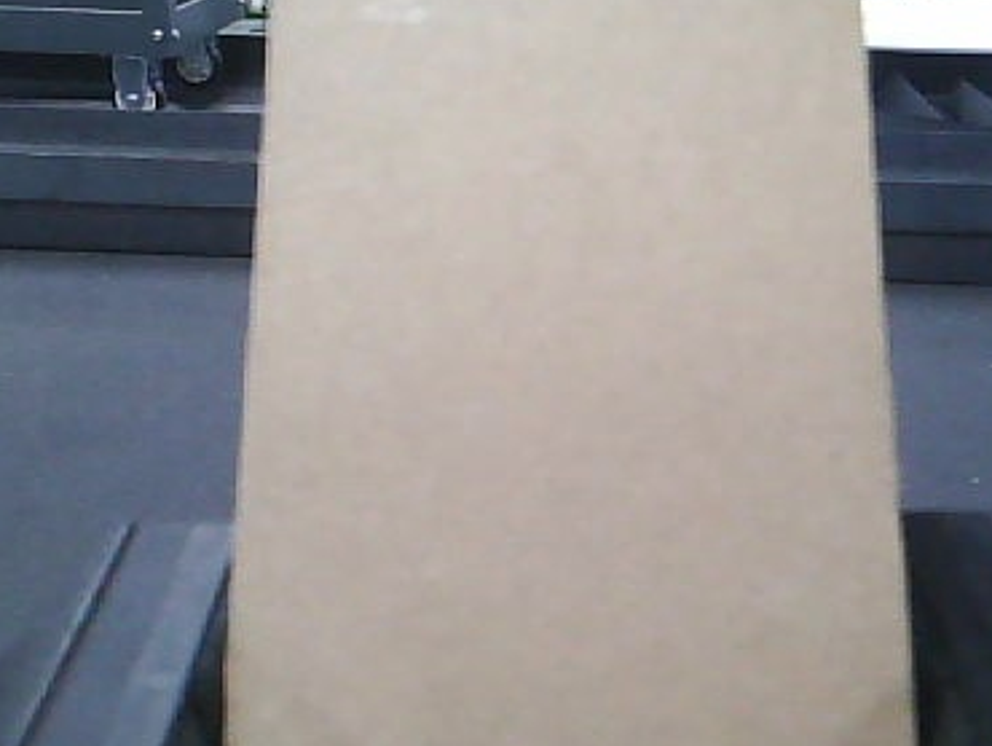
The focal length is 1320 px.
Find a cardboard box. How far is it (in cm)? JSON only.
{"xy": [567, 315], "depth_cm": 9.4}
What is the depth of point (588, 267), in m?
0.09
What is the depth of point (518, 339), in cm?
9.3
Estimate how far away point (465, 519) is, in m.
0.09
